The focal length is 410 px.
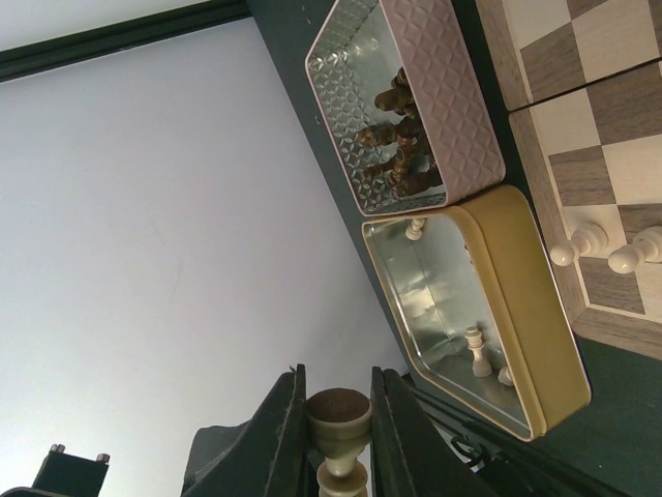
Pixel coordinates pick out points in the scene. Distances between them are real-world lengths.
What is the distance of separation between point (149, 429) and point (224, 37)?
2.227 feet

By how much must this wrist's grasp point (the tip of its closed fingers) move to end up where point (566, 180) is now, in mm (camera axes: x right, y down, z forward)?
(124, -70, 117)

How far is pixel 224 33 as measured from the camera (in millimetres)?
724

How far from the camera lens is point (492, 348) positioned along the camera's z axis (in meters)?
0.388

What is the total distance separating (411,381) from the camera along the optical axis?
27.16 inches

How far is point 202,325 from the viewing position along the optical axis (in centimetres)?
67.1

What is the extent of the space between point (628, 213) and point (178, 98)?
0.690m

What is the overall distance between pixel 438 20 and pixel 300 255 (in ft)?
1.623

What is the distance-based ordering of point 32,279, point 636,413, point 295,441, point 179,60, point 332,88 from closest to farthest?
point 295,441
point 636,413
point 332,88
point 32,279
point 179,60

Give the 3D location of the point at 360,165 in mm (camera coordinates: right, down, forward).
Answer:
(36, -90, 433)

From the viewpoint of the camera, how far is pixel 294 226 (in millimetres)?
718

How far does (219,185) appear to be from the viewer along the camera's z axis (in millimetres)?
698

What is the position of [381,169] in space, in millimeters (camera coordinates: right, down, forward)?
(52, -76, 385)

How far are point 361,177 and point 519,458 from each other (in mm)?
335

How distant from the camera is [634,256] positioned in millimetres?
171

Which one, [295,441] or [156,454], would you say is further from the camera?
[156,454]

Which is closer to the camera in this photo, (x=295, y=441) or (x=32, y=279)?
(x=295, y=441)

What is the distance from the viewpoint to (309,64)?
40.7cm

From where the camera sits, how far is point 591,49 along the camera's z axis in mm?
174

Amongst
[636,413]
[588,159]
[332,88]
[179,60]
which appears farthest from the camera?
[179,60]

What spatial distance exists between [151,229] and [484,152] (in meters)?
0.559

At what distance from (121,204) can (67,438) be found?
370 mm

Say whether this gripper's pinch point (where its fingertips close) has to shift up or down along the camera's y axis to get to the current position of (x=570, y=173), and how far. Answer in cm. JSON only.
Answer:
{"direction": "up", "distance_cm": 7.3}

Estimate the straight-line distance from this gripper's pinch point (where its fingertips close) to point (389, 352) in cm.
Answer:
66.7

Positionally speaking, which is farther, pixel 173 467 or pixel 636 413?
pixel 173 467

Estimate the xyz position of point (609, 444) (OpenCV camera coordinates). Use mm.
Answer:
(211, 145, 299)

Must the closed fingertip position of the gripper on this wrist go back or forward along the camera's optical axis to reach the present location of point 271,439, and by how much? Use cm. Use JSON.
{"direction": "back", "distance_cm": 3.5}
